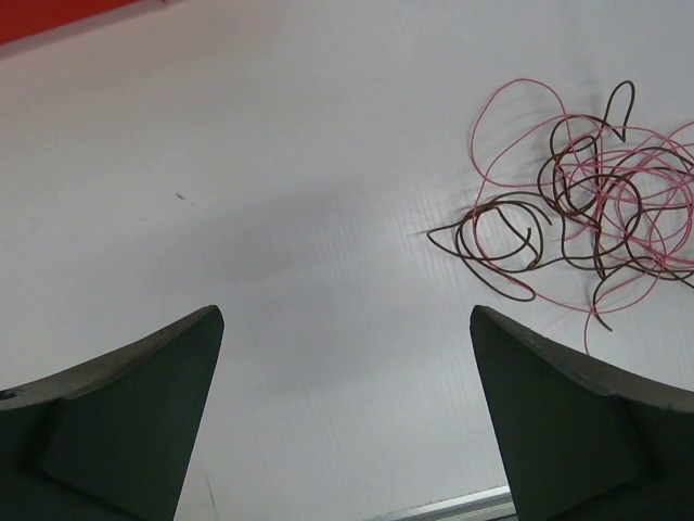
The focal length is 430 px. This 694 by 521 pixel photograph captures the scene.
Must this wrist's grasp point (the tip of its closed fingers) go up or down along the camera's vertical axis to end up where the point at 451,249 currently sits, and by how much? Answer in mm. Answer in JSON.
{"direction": "up", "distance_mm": 33}

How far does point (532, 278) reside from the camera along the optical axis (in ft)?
0.981

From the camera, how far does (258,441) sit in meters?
0.322

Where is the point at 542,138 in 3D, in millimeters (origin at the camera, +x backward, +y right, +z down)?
(-291, 146, -93)

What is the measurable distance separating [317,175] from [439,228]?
95 millimetres

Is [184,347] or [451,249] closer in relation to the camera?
[184,347]

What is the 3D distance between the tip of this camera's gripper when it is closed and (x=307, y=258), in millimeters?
163

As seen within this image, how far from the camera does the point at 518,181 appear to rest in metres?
0.295

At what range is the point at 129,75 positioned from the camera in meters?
0.309

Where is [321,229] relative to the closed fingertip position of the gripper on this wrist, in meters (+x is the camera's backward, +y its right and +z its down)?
(-0.157, -0.009, -0.047)

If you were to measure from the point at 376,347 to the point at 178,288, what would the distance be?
154 millimetres

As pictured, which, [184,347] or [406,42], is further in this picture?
[406,42]

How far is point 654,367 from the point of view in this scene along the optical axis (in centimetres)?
29.8

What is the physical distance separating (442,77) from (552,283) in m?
0.166

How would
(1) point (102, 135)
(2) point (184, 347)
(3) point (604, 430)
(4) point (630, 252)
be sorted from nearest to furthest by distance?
1. (3) point (604, 430)
2. (2) point (184, 347)
3. (4) point (630, 252)
4. (1) point (102, 135)

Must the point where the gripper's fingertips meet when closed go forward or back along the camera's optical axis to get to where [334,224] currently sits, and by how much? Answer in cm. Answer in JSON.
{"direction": "forward", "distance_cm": 15.6}

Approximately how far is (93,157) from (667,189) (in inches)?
16.36

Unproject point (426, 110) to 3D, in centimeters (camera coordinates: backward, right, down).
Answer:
(-29.6, 6.4, -11.3)

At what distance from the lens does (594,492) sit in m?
0.074

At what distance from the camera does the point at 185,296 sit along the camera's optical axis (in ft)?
1.042

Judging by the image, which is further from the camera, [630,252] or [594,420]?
[630,252]

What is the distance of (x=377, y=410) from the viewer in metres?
0.314

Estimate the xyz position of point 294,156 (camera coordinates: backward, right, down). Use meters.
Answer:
(-0.305, -0.030, -0.082)

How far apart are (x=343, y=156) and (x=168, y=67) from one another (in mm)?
142

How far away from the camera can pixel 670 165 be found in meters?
0.286

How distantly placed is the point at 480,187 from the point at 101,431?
0.908 feet

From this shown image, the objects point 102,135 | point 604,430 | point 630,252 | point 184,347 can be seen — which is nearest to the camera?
point 604,430
